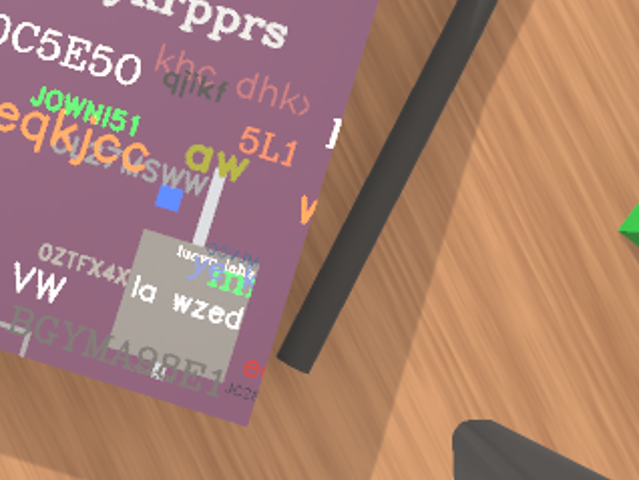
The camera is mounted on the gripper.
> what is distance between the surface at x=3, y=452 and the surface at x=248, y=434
4.0 centimetres
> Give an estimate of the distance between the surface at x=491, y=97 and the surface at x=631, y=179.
2.7 centimetres
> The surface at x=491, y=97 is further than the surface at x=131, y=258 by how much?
2.4 centimetres
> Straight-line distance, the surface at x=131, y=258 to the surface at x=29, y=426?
4.0 centimetres
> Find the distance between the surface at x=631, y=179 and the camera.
16.6 centimetres
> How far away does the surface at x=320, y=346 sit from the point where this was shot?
15.8 centimetres
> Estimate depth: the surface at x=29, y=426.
15.9 centimetres
